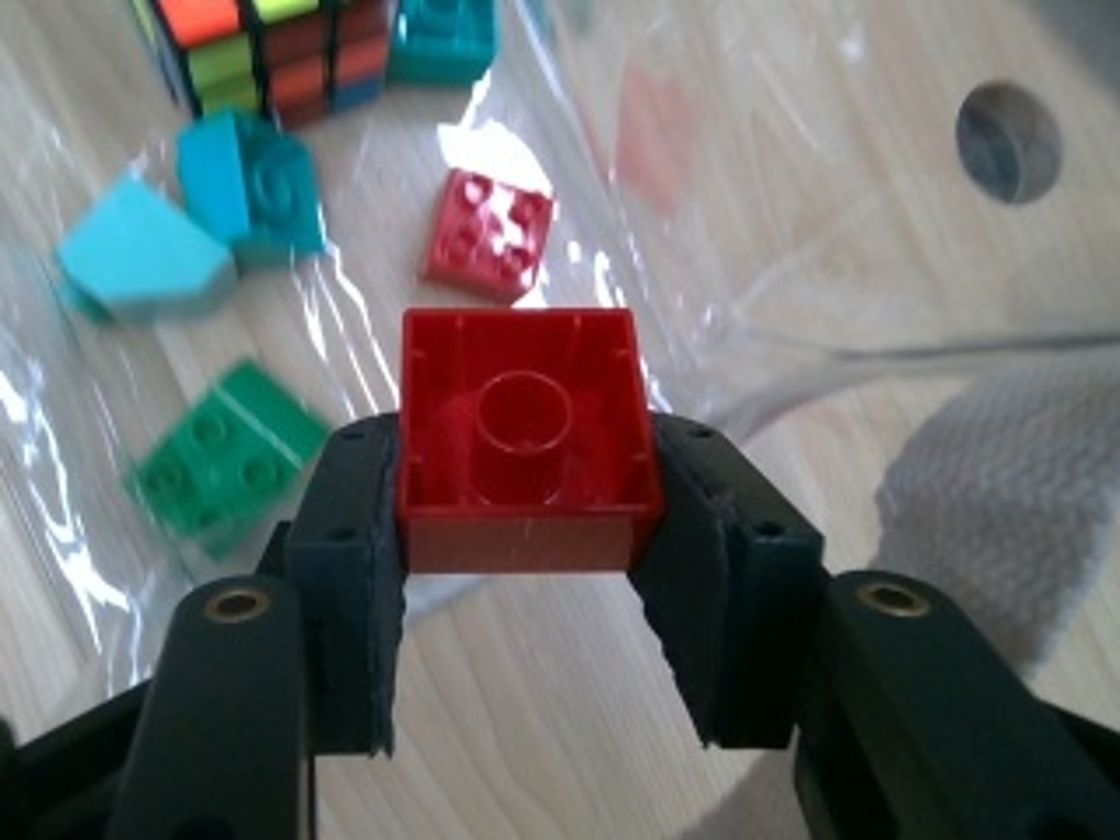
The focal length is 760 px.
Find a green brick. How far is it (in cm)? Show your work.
Location: (222, 467)
Endpoints: (167, 527), (293, 392)
Size in pixels = sqrt((293 - 167)^2 + (527 - 392)^2) = 185 px
True size ≈ 4.7 cm
Depth = focal length * true size / size in pixels = 760 * 4.7 / 185 = 19.3 cm
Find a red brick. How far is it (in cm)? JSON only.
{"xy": [523, 435], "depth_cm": 9.9}
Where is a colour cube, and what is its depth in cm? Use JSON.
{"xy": [267, 50], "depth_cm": 17.6}
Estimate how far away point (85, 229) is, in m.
0.178
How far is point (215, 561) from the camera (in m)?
0.208
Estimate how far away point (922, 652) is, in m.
0.060
